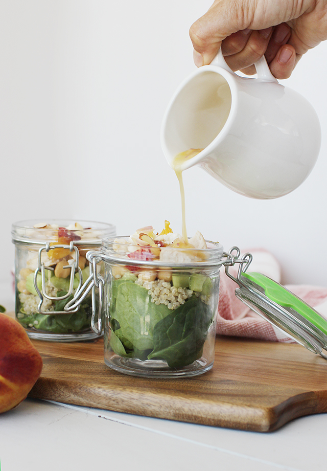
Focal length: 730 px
the white ceramic pitcher at (x=243, y=130), width 9 centimetres
Longest visible extent of the metal clasp at (x=86, y=289)? 6 centimetres
If I'm looking through this camera, how far away is the white ceramic pitcher at (x=243, y=130)? 51 centimetres
For my lab report, what is the width of the glass jar at (x=160, y=308)? 9 centimetres
